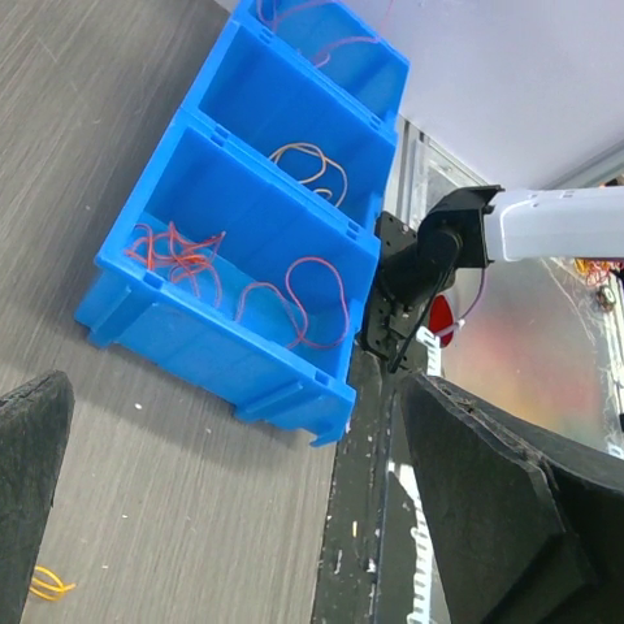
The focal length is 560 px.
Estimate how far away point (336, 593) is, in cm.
46.3
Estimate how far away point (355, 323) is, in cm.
51.8
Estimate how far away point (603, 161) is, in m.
0.805
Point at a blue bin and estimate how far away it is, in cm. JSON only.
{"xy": [208, 191], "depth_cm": 46.6}
